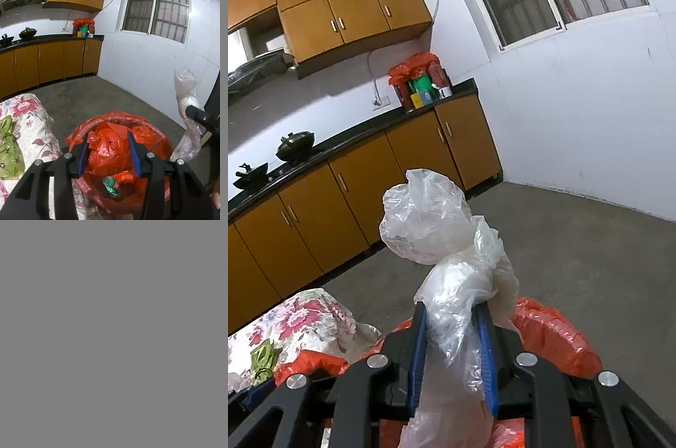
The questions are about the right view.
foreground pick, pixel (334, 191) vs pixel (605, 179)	pixel (605, 179)
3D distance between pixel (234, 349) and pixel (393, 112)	2.1 m
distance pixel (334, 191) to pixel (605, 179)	1.6 m
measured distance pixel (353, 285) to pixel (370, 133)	1.0 m
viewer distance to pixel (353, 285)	1.5 m
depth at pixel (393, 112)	2.1 m
